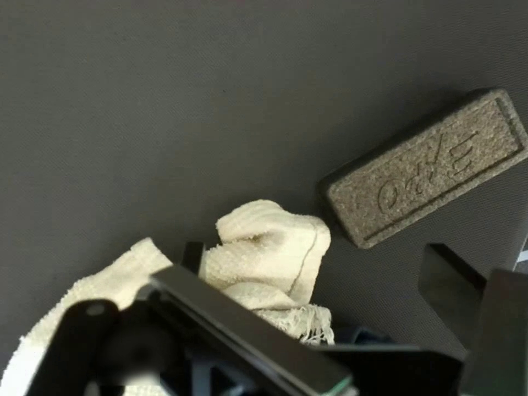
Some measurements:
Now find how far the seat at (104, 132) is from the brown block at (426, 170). about 20.4 cm
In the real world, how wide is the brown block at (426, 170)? about 5.0 cm
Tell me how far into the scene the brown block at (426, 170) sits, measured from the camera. about 25.6 cm
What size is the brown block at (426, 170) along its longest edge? about 13.0 cm
